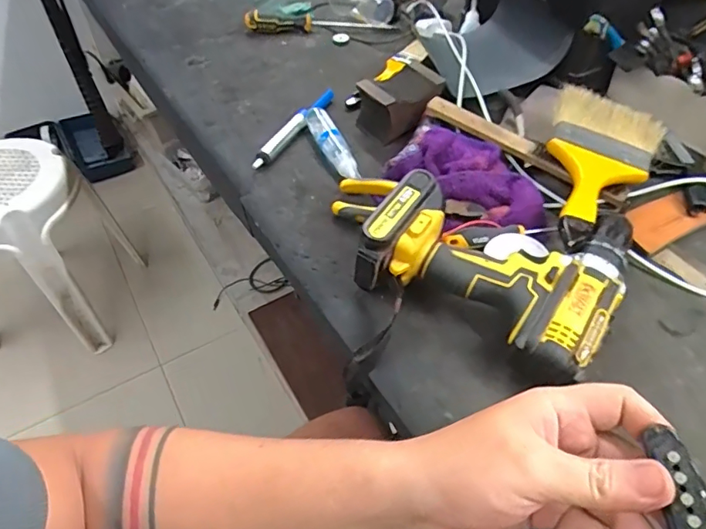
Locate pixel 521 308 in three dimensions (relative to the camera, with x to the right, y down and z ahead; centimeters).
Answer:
(13.7, 3.5, 41.7)

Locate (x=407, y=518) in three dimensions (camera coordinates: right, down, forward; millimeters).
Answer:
(32, 151, 302)

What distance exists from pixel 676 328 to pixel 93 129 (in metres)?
2.009

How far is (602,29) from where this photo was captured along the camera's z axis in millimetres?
588

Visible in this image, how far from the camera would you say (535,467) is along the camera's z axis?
269 mm

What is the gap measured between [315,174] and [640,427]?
415 millimetres

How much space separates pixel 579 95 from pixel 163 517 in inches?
22.49

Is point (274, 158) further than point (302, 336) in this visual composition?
No

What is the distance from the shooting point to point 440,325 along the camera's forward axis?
46.0 centimetres

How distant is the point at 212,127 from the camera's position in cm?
68.1

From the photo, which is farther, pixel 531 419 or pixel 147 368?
pixel 147 368

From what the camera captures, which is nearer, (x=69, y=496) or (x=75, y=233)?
(x=69, y=496)

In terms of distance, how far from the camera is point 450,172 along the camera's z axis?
550mm

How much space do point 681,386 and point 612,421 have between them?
0.157m

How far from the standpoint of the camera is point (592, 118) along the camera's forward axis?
0.555 meters

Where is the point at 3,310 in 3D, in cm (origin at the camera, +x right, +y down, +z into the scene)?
(-98.8, 12.9, 139.7)

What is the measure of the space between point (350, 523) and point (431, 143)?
0.402 meters

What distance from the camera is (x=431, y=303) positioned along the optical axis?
1.542 ft

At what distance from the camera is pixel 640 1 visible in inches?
24.47

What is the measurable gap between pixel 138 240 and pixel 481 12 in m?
1.280

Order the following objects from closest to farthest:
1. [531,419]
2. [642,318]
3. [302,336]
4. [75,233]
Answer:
1. [531,419]
2. [642,318]
3. [302,336]
4. [75,233]

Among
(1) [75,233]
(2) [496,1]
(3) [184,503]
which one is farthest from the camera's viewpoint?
(1) [75,233]

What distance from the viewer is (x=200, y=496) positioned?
1.087ft
